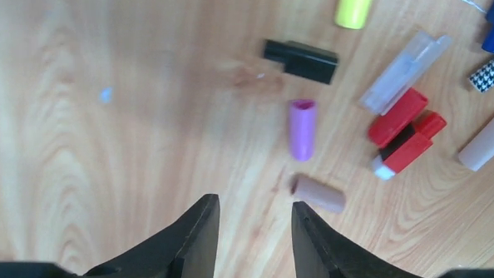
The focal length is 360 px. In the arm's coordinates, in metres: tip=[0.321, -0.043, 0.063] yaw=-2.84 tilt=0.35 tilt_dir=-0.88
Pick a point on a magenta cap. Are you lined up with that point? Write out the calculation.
Magenta cap: at (303, 106)
Going straight down, the gripper lands at: (269, 141)
Offset right in the picture ≈ 0.018 m
Offset up in the picture ≈ 0.023 m
Picture right, in the arm's axes = (cos(yaw), sin(yaw)) = (cos(-2.84), sin(-2.84)) = (-0.955, -0.297)
Picture up, in the arm's axes = (-sin(yaw), cos(yaw)) = (0.297, -0.955)
Move = offset right * picture right + offset up * picture up = 0.018 * (-0.955, -0.297) + 0.023 * (0.297, -0.955) = (-0.010, -0.027) m
New position = tip + move = (0.321, -0.043) + (-0.010, -0.027) = (0.311, -0.070) m
Length of the move = sqrt((-0.010)^2 + (-0.027)^2) = 0.029 m
Lined up (within 0.02 m)? 0.029 >= 0.02, so no
